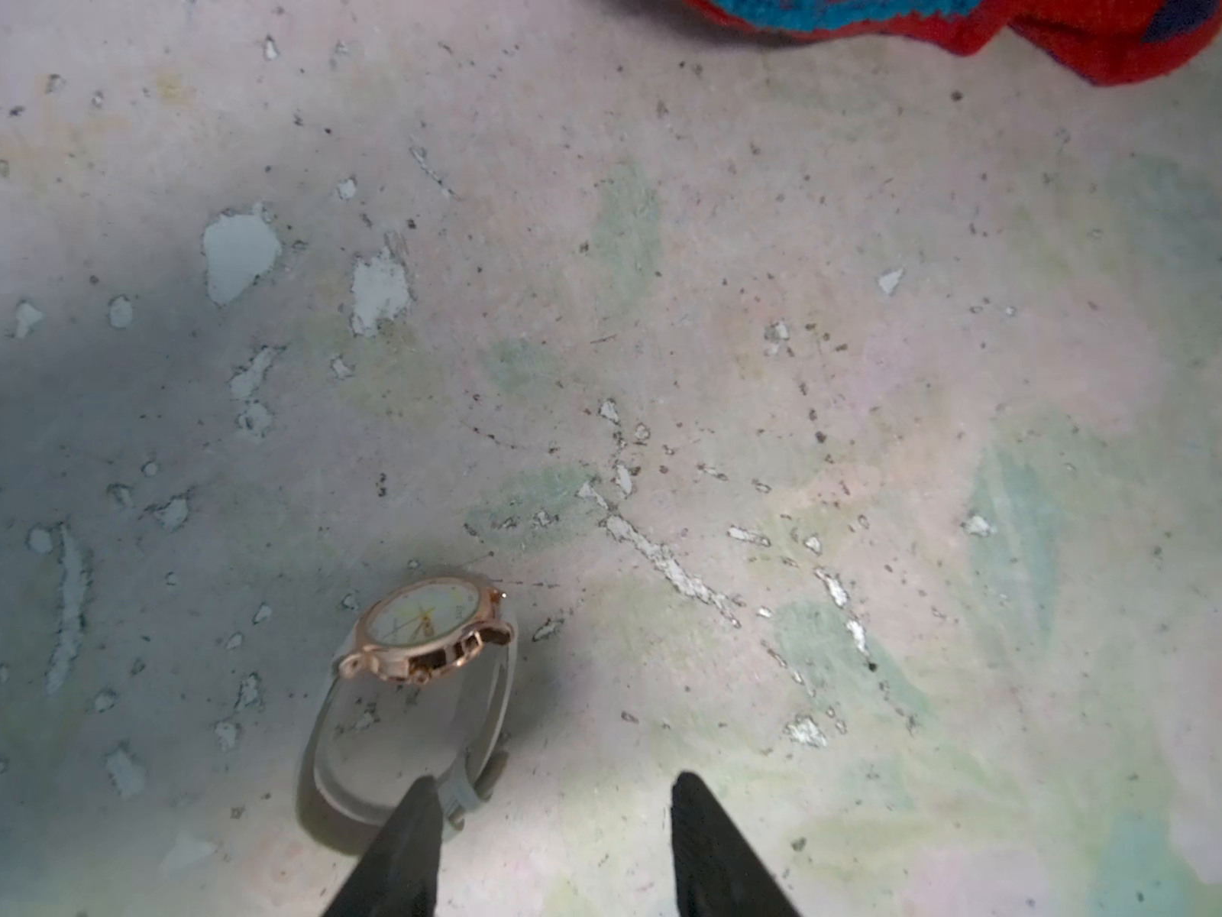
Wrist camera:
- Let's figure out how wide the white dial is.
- The white dial: about 1.3 centimeters.
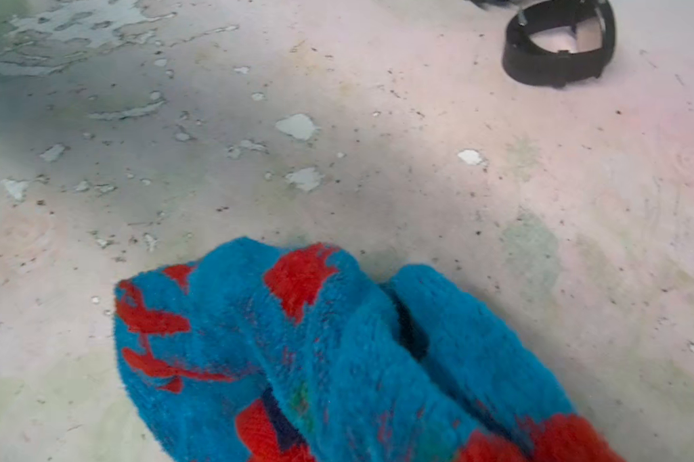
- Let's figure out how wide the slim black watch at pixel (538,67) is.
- The slim black watch at pixel (538,67): about 6.7 centimeters.
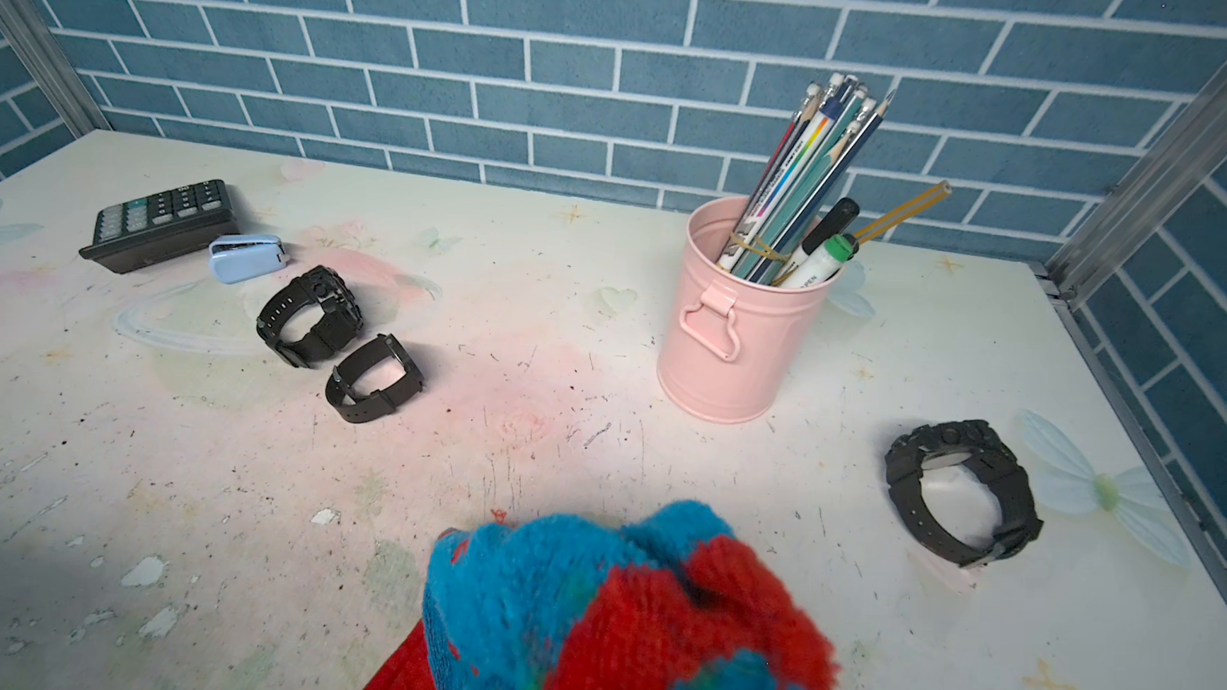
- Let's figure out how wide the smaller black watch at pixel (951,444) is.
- The smaller black watch at pixel (951,444): about 8.3 centimeters.
